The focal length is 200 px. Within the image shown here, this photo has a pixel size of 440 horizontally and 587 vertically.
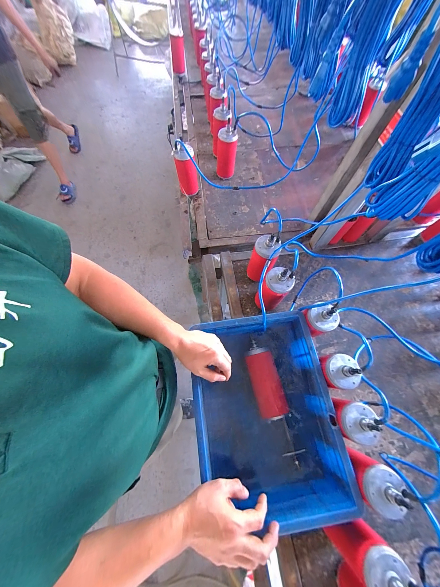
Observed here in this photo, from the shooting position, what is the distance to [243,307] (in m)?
0.668

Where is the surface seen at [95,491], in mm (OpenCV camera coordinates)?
(-142, 227, 226)

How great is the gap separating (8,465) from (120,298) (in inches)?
10.52

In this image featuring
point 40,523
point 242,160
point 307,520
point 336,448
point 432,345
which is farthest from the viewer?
point 242,160

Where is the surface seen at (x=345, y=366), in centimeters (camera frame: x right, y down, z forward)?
(27.6, 16.1, 43.6)

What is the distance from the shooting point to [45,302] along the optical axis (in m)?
0.209

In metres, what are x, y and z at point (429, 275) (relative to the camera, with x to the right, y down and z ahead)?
(0.762, -0.064, 0.718)

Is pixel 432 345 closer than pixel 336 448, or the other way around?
pixel 336 448

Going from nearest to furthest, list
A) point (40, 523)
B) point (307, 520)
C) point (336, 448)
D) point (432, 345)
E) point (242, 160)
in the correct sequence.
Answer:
point (40, 523)
point (307, 520)
point (336, 448)
point (432, 345)
point (242, 160)

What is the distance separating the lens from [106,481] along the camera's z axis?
244mm

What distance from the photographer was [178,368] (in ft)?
4.242

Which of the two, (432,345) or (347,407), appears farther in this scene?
(432,345)

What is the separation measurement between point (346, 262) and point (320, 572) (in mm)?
821

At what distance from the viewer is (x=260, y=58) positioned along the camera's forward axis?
123.3 cm

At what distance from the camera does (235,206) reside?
2.766ft

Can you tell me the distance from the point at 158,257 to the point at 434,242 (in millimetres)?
1588

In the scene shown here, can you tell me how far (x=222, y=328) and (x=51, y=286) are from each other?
1.171ft

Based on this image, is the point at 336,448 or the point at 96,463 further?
the point at 336,448

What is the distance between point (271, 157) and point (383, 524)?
129.2 centimetres

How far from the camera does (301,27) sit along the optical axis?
1.914 ft

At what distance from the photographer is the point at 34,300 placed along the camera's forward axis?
0.201 metres

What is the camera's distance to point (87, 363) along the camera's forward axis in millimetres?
236

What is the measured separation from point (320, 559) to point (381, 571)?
19.5cm
